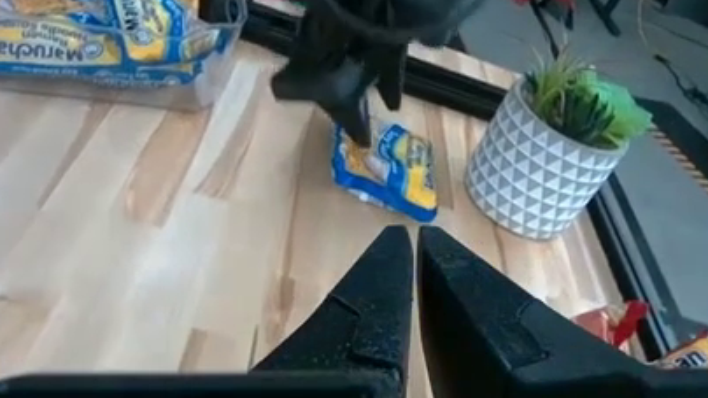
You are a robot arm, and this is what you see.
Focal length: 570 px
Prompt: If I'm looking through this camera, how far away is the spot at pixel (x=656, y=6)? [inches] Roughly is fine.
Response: 196 in

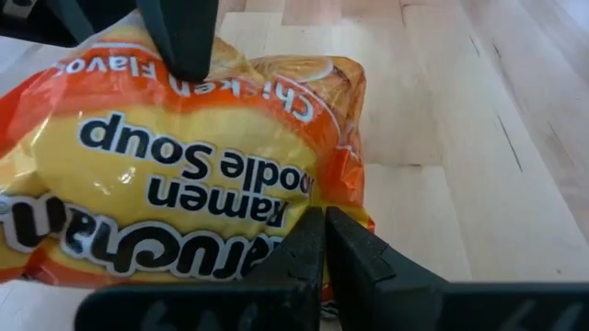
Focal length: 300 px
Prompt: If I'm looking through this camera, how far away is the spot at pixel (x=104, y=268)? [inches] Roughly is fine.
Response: 3 in

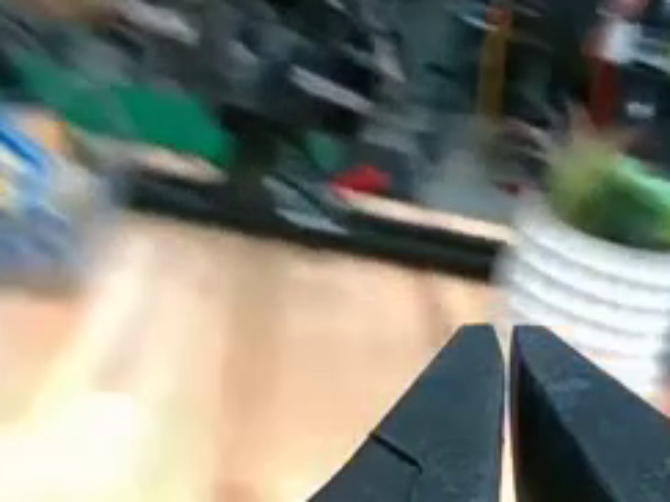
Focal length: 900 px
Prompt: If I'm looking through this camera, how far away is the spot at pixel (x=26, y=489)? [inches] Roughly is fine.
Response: 16 in

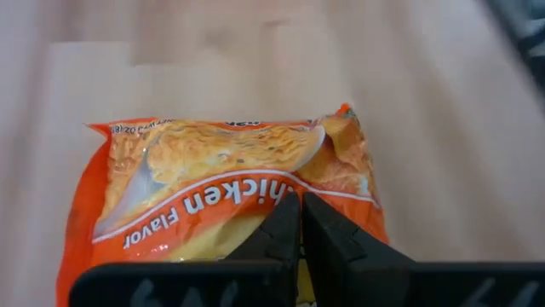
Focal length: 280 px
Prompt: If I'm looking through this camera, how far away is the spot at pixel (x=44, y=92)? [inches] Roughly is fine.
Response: 5 in

